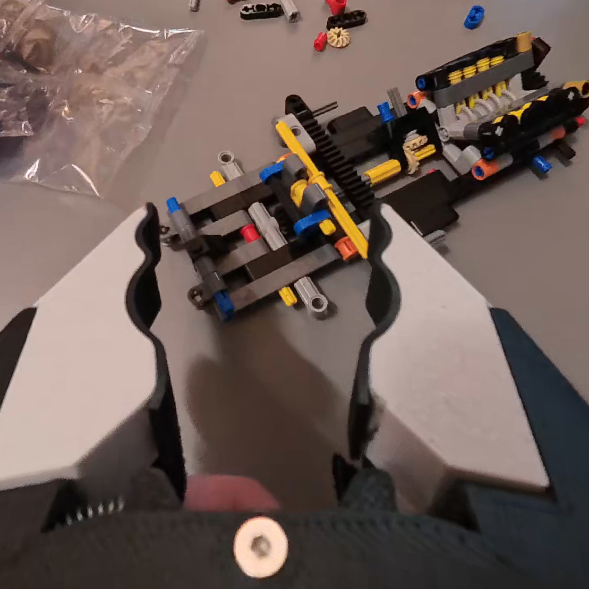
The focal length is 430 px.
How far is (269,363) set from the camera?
17.4 centimetres

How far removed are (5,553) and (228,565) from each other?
0.028 m

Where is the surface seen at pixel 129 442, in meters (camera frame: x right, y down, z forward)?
(-0.026, 0.023, 0.068)

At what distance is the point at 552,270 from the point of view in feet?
0.651

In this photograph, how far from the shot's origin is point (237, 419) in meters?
0.167

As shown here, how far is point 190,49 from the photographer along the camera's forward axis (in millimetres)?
205

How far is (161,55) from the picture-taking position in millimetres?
204

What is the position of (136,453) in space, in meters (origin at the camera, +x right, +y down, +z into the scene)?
(-0.026, 0.026, 0.071)

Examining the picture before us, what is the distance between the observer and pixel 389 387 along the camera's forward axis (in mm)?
76

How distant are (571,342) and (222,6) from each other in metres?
0.243

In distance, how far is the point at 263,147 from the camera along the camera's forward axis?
20.2cm

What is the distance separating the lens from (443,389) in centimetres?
7.7

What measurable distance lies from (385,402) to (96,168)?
16.1 cm
